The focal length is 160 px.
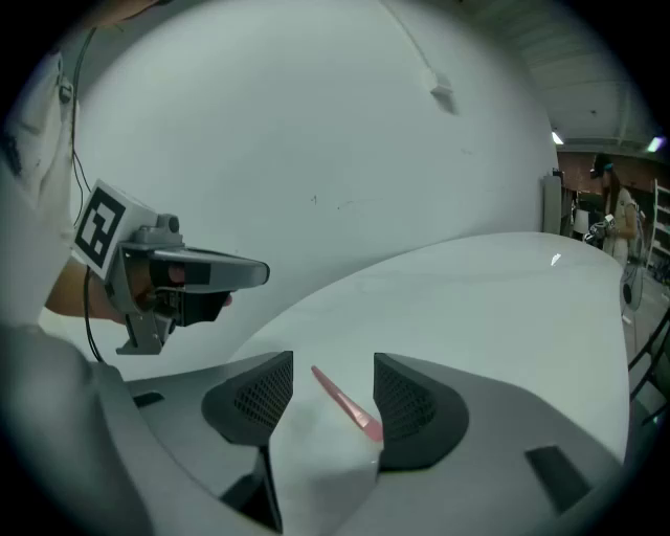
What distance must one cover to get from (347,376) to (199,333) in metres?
0.598

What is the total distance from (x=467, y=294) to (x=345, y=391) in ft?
0.847

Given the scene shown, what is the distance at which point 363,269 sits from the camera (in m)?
0.445

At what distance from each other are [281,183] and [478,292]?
498 mm

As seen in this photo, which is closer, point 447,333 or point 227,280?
point 227,280

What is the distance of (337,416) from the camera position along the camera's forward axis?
13.2cm

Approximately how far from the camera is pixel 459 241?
0.465 m

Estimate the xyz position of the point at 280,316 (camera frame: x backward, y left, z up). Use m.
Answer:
(-0.332, 0.113, -0.091)

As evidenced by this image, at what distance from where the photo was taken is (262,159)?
0.334 metres

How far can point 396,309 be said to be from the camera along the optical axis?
10.26 inches

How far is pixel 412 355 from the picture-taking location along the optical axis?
17.4cm

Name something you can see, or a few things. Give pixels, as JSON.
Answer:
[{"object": "pink stick", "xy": [345, 404]}]

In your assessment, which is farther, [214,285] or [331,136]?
[331,136]

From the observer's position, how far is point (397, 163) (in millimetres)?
384

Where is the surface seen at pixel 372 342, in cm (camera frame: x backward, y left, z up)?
(-21.2, -5.7, -9.6)

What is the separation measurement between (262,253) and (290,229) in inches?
4.08

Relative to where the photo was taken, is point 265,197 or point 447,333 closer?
point 447,333

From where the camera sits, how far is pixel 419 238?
0.471 meters
